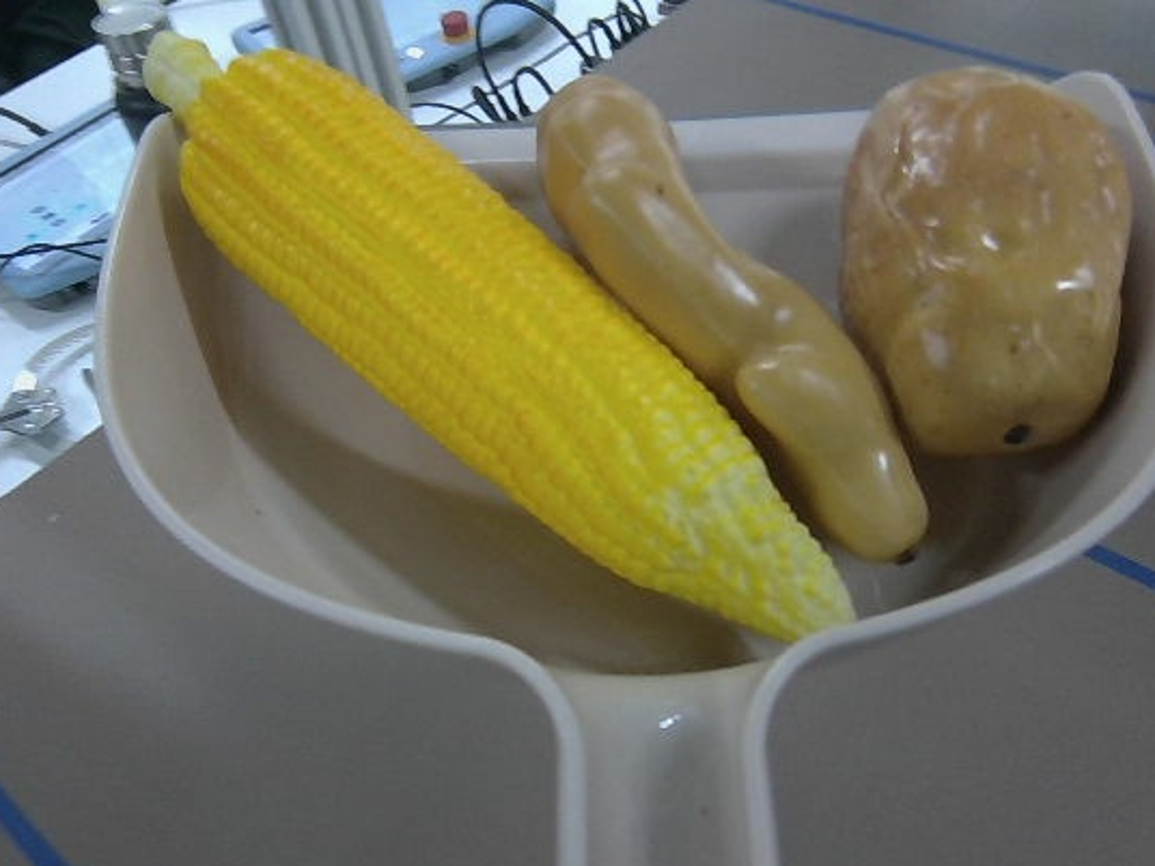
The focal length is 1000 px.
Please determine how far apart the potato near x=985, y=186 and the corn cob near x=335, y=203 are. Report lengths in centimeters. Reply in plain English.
Measured point to point, the potato near x=985, y=186 and the corn cob near x=335, y=203 are 11.4 cm apart.

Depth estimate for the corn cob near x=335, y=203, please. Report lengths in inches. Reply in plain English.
The range from the camera to the corn cob near x=335, y=203 is 7.1 in.

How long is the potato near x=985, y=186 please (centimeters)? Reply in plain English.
The real-world length of the potato near x=985, y=186 comes to approximately 7.0 cm.

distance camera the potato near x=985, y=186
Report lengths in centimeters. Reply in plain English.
In camera coordinates, the potato near x=985, y=186 has a depth of 17.0 cm.

